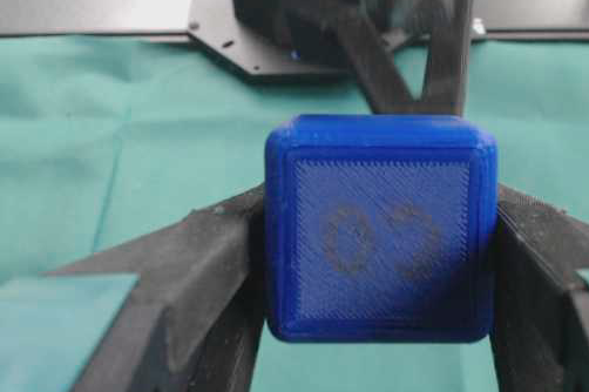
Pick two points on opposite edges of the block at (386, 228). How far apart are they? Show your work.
True size ≈ 4.1 cm
Opposite edges: (265, 228), (494, 228)
Size in the image = 494 - 265 = 229 px
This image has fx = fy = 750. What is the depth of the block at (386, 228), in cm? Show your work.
Depth = focal length · true size / size in the image = 750 · 4.1 / 229 = 13.4 cm
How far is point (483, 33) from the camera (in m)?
0.626
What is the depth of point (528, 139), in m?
0.566
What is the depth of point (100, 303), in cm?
9.3
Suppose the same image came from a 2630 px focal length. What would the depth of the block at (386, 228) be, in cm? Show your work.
Depth = focal length · true size / size in the image = 2630 · 4.1 / 229 = 47.1 cm
